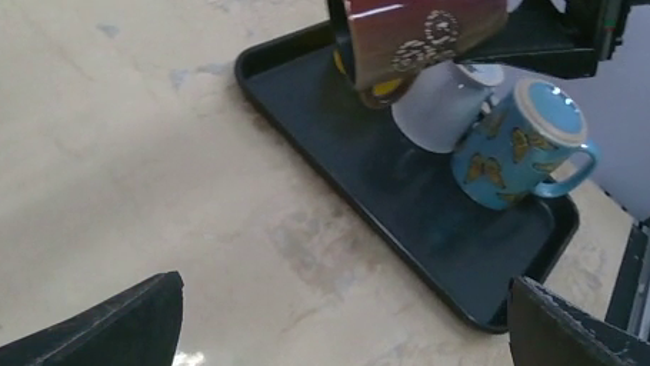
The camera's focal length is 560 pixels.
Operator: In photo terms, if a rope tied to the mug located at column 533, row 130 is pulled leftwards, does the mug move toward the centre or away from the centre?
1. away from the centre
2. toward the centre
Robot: 2.
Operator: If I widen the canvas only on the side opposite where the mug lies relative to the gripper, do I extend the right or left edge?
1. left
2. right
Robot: 1.
